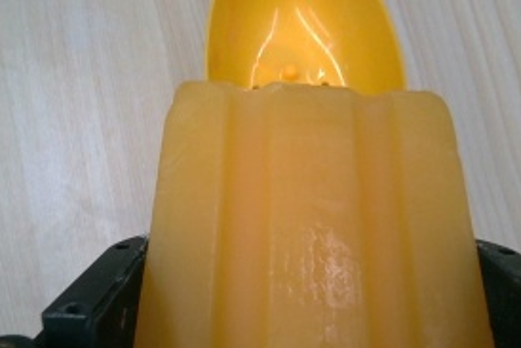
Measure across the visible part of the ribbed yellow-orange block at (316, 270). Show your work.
Physical size ≈ 6.4 cm
Endpoints: (147, 270), (478, 270)
Size in the image = 478 − 147 = 331 px
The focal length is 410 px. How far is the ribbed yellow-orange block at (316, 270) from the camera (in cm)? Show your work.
Depth = focal length × physical size ÷ size in the image = 410 × 6.4 ÷ 331 = 7.9 cm
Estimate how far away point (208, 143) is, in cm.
8.6
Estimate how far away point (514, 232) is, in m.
0.21
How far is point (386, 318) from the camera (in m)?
0.07
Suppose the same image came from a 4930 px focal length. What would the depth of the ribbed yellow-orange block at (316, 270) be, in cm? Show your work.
Depth = focal length × physical size ÷ size in the image = 4930 × 6.4 ÷ 331 = 95.3 cm
